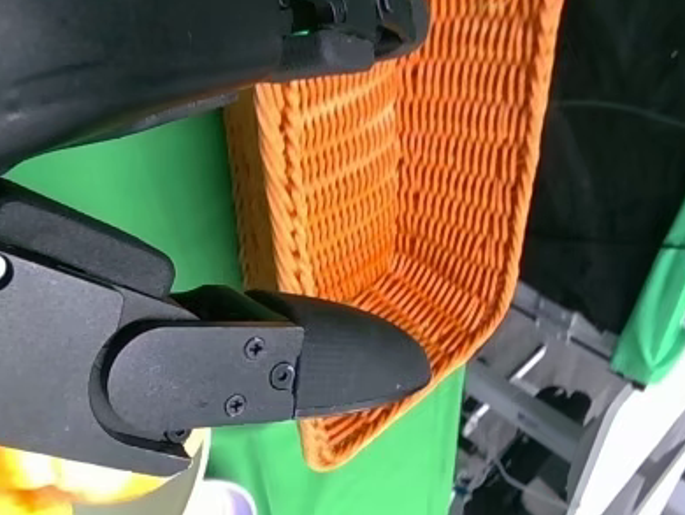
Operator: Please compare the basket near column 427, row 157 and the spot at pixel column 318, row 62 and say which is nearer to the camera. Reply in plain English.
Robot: In the comparison between the basket near column 427, row 157 and the spot at pixel column 318, row 62, the closer to the camera is the spot at pixel column 318, row 62.
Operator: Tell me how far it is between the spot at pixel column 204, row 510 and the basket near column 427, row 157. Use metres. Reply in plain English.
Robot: distance from the spot at pixel column 204, row 510 to the basket near column 427, row 157 is roughly 0.284 metres
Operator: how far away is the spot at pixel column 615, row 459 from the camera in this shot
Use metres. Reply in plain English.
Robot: Relative to the camera, the spot at pixel column 615, row 459 sits at a depth of 1.361 metres.
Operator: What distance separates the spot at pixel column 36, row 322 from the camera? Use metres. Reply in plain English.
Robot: The spot at pixel column 36, row 322 appears at a camera distance of 0.082 metres.
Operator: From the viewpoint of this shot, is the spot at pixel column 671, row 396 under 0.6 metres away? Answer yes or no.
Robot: No
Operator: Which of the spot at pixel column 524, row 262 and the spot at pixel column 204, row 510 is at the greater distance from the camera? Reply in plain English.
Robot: Comparing how far the spot at pixel column 524, row 262 and the spot at pixel column 204, row 510 are from the camera, the farther is the spot at pixel column 524, row 262.
